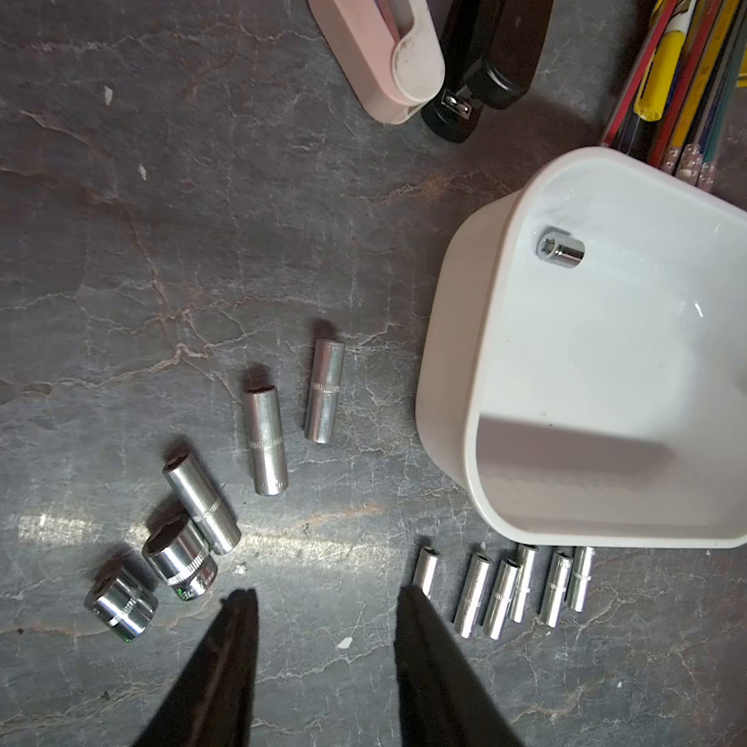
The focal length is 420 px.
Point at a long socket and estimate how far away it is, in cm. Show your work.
Pixel: (261, 403)
Endpoints: (259, 389), (272, 495)
Apparent size = √((272 − 259)² + (495 − 389)²) = 107 px
True size ≈ 4.9 cm
Depth = focal length × true size / apparent size = 420 × 4.9 / 107 = 19.2 cm
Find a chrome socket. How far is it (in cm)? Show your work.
Pixel: (199, 496)
Endpoints: (175, 457), (231, 549)
Apparent size = √((231 − 175)² + (549 − 457)²) = 108 px
True size ≈ 5.0 cm
Depth = focal length × true size / apparent size = 420 × 5.0 / 108 = 19.4 cm
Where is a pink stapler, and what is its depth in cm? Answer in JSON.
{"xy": [381, 35], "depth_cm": 18.1}
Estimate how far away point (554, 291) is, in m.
0.256
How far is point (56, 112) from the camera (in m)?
0.168
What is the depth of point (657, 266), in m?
0.271
